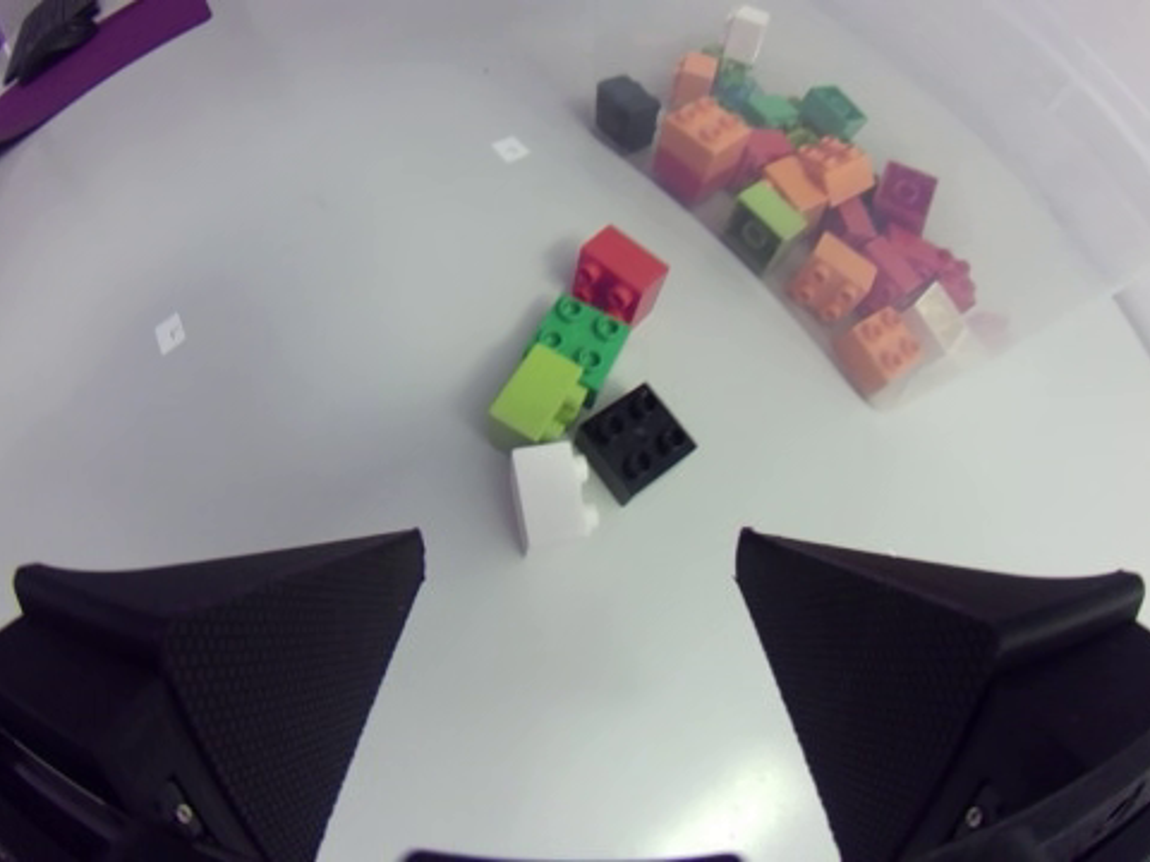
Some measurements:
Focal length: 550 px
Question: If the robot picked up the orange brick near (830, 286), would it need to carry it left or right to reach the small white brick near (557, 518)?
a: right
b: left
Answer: b

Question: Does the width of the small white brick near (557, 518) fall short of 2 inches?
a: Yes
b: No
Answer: a

